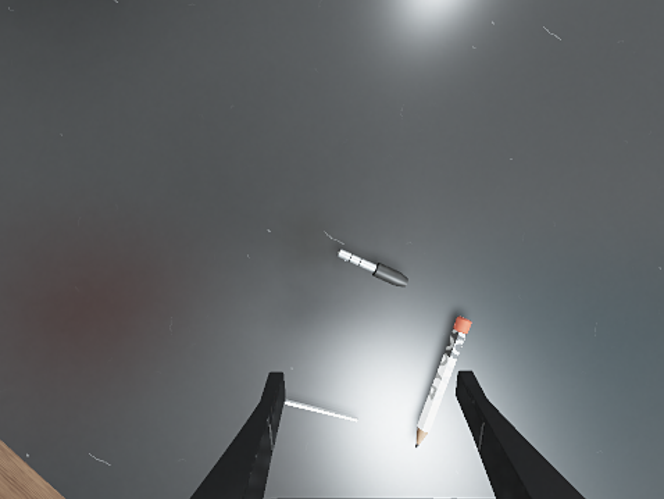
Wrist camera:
How far off is the pencil seen at x=442, y=378 from the plug seen at x=375, y=268?
(1) 1.7 inches (2) 3.7 inches (3) 7.8 inches (4) 0.8 inches
(2) 3.7 inches
What's the range from the camera to the surface at x=409, y=434?
(1) 3.6 inches (2) 6.1 inches (3) 10.1 inches
(3) 10.1 inches
What is the depth value of the plug seen at x=375, y=268?
(1) 9.6 inches (2) 5.5 inches (3) 16.6 inches (4) 28.7 inches
(1) 9.6 inches
